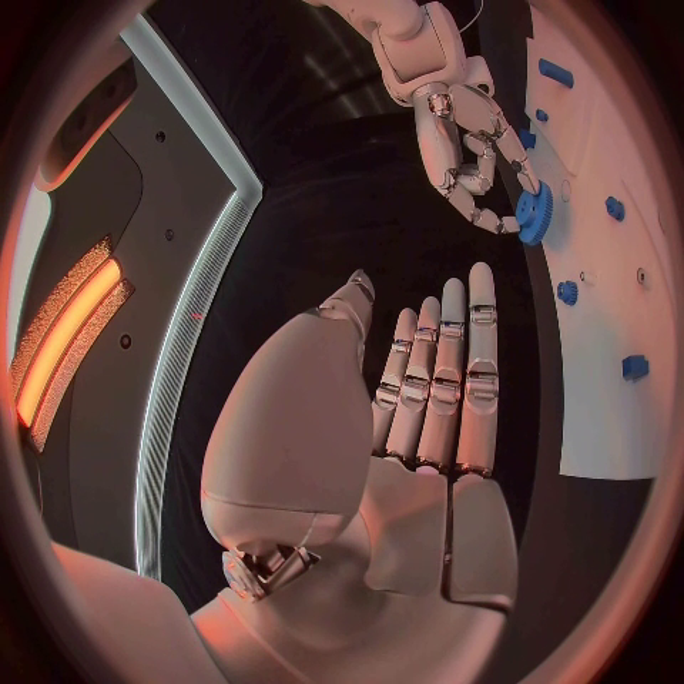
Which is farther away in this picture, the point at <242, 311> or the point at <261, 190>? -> point at <261, 190>
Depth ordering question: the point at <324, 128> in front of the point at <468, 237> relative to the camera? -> no
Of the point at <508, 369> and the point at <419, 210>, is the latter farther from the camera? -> yes
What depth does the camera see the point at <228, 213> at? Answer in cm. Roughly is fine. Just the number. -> 126
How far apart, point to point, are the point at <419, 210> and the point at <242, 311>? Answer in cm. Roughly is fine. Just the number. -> 104
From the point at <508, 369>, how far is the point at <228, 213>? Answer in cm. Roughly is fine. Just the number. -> 186
